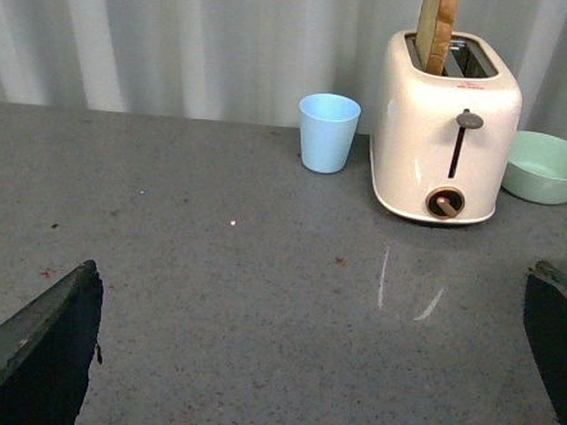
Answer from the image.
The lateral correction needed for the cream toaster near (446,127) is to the right.
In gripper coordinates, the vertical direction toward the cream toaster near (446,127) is down.
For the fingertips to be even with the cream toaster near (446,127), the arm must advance 372 millimetres.
